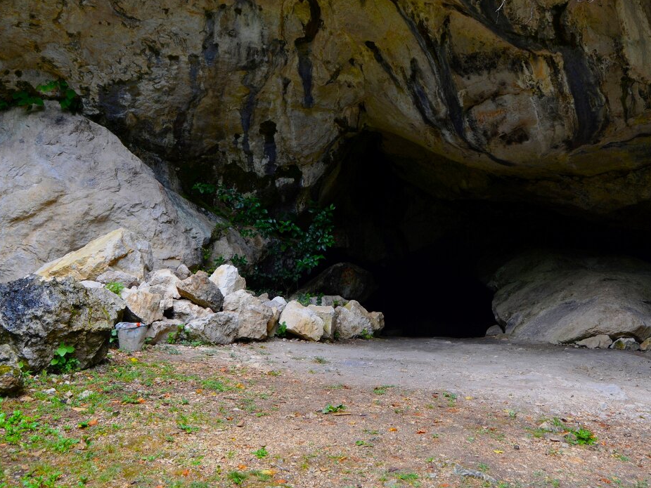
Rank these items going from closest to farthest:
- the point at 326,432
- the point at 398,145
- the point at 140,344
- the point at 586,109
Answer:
the point at 326,432
the point at 140,344
the point at 586,109
the point at 398,145

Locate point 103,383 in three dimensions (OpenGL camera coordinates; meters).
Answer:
(-1.63, -1.03, -4.45)

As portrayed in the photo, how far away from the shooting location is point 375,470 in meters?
3.27

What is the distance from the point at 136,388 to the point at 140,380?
187 mm

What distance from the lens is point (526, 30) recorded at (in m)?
6.88

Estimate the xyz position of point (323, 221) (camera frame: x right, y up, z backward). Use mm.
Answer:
(-28, 345, -9237)

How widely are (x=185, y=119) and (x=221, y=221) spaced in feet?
5.11

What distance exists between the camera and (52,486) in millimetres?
2927

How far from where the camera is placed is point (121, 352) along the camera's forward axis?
5.39m

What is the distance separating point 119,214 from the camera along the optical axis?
24.5ft

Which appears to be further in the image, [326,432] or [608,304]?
[608,304]

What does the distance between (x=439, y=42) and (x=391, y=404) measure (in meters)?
4.96

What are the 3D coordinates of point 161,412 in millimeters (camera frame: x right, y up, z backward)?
(-1080, -1109, -3994)

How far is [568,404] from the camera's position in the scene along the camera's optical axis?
15.0 feet

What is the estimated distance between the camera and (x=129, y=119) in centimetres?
828

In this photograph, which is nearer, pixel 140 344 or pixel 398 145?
pixel 140 344

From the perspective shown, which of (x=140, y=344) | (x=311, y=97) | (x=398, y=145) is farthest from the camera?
(x=398, y=145)

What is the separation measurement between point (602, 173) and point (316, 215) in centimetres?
436

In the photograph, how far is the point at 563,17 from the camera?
6.66 meters

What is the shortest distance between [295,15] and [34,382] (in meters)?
5.86

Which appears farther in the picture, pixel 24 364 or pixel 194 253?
pixel 194 253

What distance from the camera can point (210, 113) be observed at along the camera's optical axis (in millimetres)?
8741

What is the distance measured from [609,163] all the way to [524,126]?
162 cm
